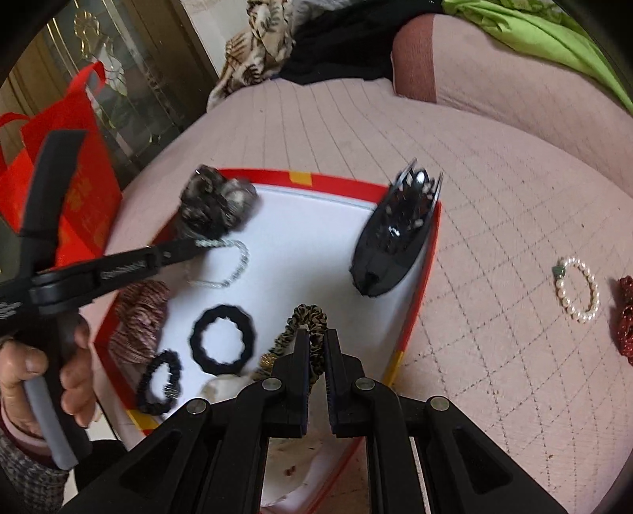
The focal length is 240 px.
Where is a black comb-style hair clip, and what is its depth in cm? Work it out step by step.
Location: (395, 233)
Edge pixels: (368, 217), (423, 245)
Span in pixels = √((423 − 368)² + (245 − 217)²) = 62 px
Actual span ≈ 4.1 cm
Distance from the camera = focal length × actual span ÷ span in pixels = 240 × 4.1 ÷ 62 = 15.9 cm
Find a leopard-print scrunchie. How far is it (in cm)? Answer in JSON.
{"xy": [306, 320], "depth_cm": 13.5}
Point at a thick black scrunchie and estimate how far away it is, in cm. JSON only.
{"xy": [222, 339], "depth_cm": 17.0}
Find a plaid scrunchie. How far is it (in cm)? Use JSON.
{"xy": [141, 328], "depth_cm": 16.5}
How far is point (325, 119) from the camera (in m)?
0.339
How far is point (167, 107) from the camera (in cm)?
70.8
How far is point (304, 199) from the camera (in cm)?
23.1
